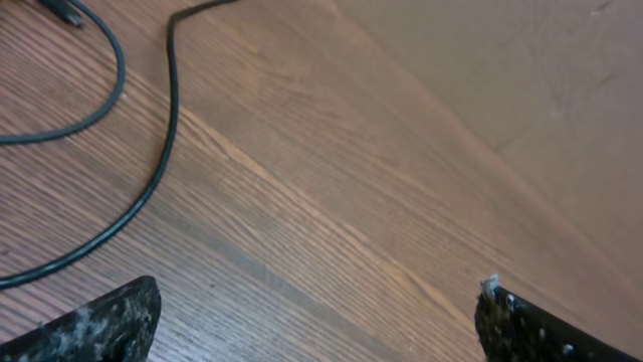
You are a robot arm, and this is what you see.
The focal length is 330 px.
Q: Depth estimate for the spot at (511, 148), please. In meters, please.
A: Looks like 0.58 meters.
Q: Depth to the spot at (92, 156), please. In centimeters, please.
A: Approximately 18 centimeters.
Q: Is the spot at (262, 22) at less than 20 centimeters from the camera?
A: no
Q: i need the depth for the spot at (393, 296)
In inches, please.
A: It's roughly 10 inches from the lens.
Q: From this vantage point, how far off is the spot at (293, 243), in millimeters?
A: Looks like 224 millimeters.
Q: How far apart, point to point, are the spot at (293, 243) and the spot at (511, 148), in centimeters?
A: Straight line: 51 centimeters.
